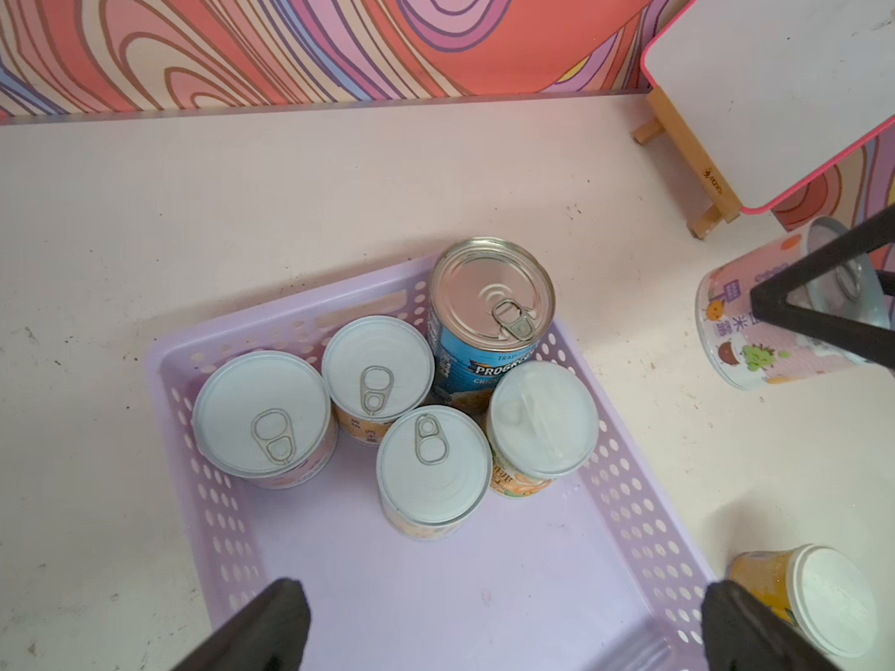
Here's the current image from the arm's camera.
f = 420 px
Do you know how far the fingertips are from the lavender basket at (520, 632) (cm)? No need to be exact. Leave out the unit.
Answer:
24
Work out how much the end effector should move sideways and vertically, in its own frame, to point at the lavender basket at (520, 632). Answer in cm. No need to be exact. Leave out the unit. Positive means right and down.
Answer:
[1, 20]
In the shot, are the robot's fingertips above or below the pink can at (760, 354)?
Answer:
below
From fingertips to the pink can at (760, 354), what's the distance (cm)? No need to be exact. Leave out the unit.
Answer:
21
